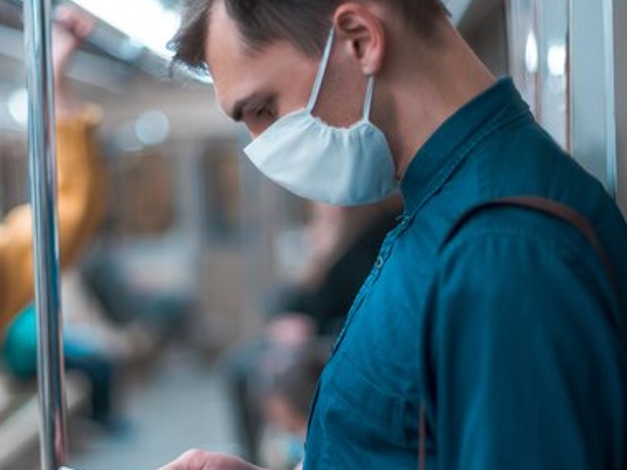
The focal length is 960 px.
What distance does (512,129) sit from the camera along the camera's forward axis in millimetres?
943

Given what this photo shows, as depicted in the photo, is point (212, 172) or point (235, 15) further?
point (212, 172)

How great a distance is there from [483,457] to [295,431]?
236cm

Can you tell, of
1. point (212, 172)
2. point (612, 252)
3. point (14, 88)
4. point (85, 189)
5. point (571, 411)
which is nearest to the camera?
point (571, 411)

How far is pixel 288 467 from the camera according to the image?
330cm

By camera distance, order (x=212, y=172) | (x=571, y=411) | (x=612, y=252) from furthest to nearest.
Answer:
(x=212, y=172) > (x=612, y=252) > (x=571, y=411)

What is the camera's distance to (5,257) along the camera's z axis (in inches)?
85.2

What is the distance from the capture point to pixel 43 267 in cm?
114

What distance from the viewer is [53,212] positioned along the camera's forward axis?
3.79 ft

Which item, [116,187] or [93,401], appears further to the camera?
[116,187]

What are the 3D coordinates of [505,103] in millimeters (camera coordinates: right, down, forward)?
(188, -129, 958)

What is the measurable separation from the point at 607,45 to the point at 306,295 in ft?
9.23

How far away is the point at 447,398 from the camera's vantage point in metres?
0.81

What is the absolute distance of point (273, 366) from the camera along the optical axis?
329cm

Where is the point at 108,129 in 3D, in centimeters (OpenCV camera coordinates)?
(-197, -101, 916)

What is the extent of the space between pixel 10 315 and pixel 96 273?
19.9 ft

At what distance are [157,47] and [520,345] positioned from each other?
2.27 meters

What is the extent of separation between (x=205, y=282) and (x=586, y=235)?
833cm

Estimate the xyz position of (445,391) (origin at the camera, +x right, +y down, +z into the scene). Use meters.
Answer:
(0.11, 0.13, 0.81)

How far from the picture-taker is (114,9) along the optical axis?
8.37 ft

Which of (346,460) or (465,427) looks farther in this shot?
(346,460)

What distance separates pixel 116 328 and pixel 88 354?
3.99 feet

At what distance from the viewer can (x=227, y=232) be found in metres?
9.07
